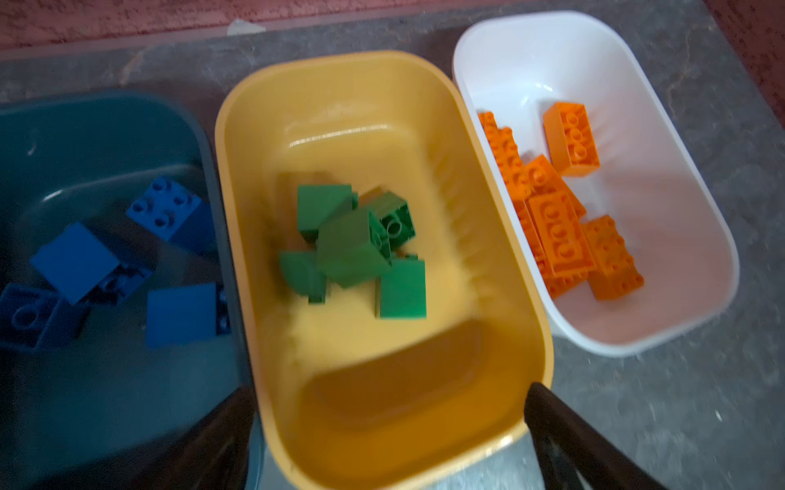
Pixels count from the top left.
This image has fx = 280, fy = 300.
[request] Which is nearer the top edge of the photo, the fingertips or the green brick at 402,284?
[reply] The green brick at 402,284
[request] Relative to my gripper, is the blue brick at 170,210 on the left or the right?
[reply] Left
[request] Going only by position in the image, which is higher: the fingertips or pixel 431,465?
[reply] The fingertips
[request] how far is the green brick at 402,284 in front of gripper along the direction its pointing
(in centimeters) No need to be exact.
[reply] 10cm
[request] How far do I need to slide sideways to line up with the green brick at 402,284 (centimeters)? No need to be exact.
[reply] 1cm to the right
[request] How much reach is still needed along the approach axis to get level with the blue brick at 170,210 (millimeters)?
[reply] 106mm
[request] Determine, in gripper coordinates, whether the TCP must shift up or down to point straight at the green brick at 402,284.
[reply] Down
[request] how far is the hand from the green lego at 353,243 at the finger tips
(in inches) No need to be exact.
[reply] 4in
